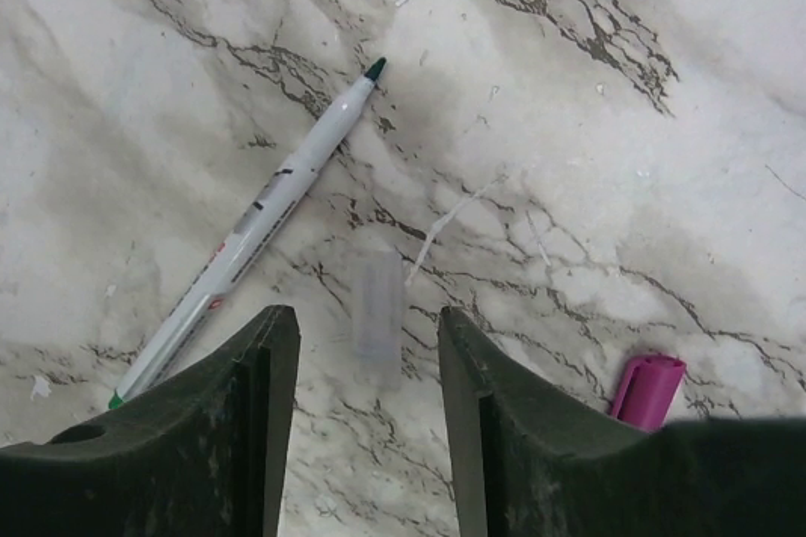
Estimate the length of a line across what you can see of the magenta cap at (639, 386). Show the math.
True size: about 1.5 cm
Edges: (622, 380), (671, 398)
Apparent size = sqrt((671 - 622)^2 + (398 - 380)^2) = 52 px
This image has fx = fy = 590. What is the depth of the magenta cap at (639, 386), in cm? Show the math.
Distance = focal length * true size / apparent size = 590 * 1.5 / 52 = 17.0 cm
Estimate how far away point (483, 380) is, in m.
0.09
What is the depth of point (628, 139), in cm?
16.6
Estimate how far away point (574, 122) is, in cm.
16.6
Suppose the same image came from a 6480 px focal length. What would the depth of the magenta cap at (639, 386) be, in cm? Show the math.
Distance = focal length * true size / apparent size = 6480 * 1.5 / 52 = 186.9 cm
